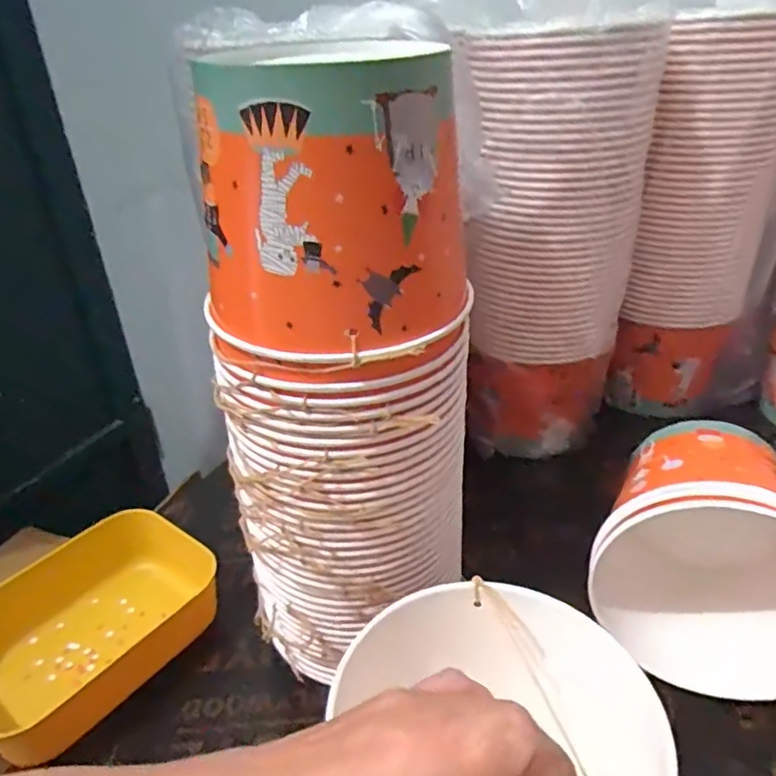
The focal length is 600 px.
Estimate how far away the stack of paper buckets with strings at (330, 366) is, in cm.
38.3
